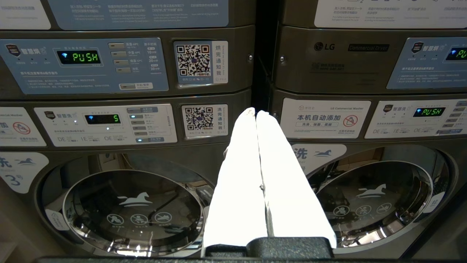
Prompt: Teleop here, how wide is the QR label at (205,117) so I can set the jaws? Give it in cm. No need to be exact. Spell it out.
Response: ten centimetres

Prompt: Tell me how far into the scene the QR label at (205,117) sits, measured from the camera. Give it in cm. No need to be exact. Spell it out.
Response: fifty-five centimetres

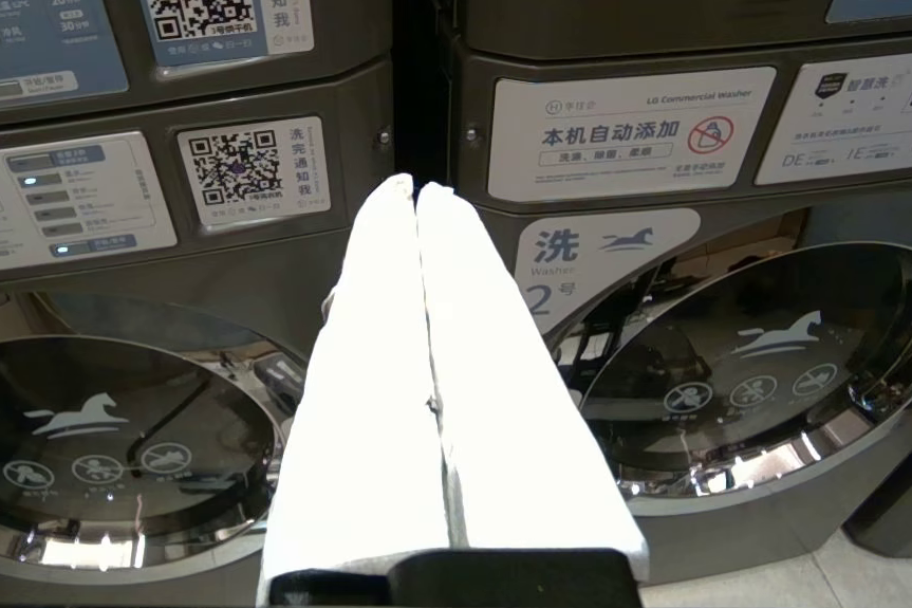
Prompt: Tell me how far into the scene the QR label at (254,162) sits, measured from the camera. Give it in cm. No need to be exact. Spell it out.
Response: fifty-one centimetres

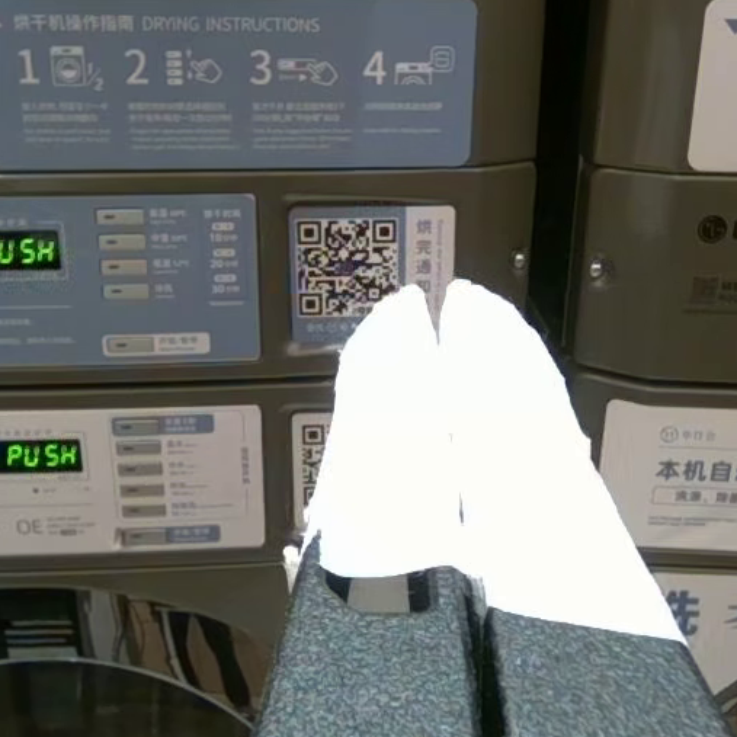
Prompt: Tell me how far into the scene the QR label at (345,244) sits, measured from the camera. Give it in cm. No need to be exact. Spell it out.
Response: fifty-eight centimetres

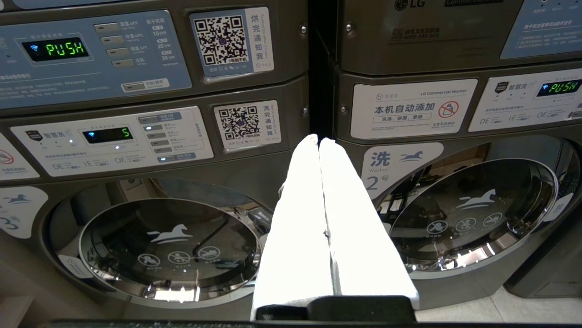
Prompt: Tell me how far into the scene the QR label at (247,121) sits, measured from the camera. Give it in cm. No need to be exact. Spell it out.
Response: fifty centimetres

